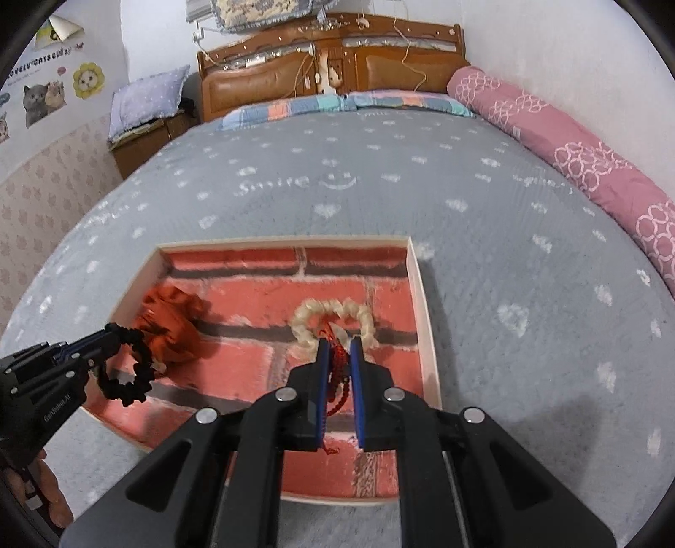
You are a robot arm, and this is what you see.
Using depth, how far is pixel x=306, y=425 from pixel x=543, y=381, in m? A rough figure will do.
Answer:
about 0.22 m
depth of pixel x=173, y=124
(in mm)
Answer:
about 1196 mm
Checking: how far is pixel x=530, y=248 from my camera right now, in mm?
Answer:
about 287 mm
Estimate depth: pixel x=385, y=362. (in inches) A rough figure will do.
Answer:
about 8 in
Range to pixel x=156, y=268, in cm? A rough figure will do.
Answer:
about 29 cm
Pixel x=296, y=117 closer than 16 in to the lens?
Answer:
no
